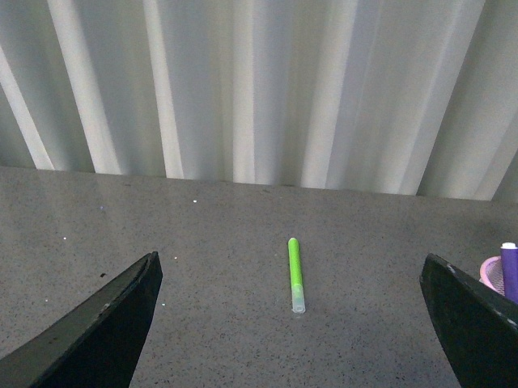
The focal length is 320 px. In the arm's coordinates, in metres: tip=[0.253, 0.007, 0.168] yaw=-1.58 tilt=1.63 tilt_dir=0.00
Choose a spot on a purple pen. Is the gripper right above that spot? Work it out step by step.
Purple pen: at (507, 250)
Going straight down, the gripper lands: below the image
Gap right in the image ~ 0.271 m
Gap up in the image ~ 0.210 m
Image right, in the arm's axes = (cos(yaw), sin(yaw)) = (cos(-1.58), sin(-1.58)) = (-0.009, -1.000)
Image up, in the arm's axes = (-sin(yaw), cos(yaw)) = (1.000, -0.009)
Move = gap right * image right + gap up * image up = 0.271 * (-0.009, -1.000) + 0.210 * (1.000, -0.009) = (0.208, -0.273) m
Target = tip + move = (0.253, 0.007) + (0.208, -0.273) = (0.461, -0.266) m
Distance to move = sqrt(0.208**2 + (-0.273)**2) = 0.343 m
Lined up (within 0.02 m)? 0.343 >= 0.02, so no
